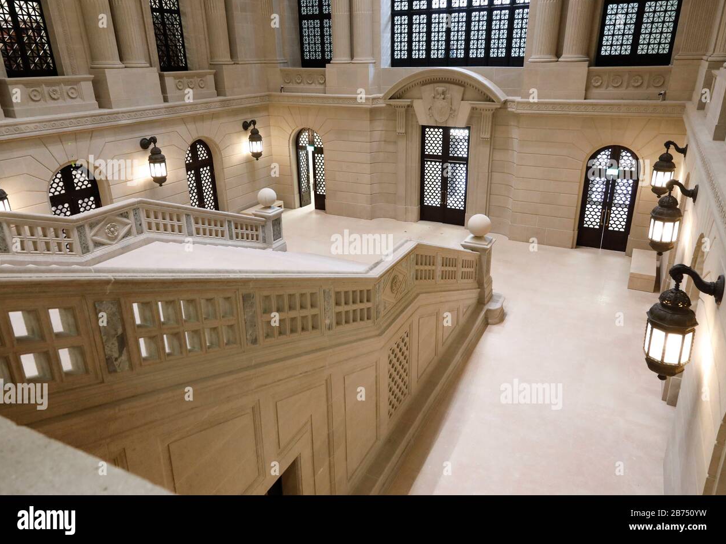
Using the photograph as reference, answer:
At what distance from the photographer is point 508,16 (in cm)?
1398

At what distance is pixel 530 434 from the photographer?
731cm

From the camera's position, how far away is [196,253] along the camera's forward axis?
912 centimetres

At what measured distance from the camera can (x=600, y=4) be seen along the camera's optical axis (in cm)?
1258

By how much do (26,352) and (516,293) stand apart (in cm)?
1054

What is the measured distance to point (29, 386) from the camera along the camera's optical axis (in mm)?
2855

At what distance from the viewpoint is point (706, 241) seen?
528cm

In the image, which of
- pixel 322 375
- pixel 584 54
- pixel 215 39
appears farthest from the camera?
pixel 215 39

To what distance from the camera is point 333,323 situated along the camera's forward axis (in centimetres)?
536

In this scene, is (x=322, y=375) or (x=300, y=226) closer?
(x=322, y=375)

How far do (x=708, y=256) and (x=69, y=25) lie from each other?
43.7ft

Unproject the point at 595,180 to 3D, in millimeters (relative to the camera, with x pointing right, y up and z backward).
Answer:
(6464, 2548, -13789)

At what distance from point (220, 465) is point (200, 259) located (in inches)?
208

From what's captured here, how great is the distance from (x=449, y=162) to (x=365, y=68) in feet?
12.9

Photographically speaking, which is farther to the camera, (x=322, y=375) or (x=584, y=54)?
(x=584, y=54)

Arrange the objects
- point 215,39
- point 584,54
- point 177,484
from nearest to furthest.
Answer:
1. point 177,484
2. point 584,54
3. point 215,39

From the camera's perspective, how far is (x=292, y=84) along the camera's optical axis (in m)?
16.9

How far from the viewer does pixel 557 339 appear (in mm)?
9814

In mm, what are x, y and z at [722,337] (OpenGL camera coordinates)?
(2673, -489, -3684)

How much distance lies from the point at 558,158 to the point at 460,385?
8.14m

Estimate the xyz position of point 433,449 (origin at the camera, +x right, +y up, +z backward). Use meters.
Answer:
(1.03, -2.58, -7.19)

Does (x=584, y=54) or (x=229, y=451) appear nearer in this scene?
(x=229, y=451)

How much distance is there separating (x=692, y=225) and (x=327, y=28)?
13.5 m
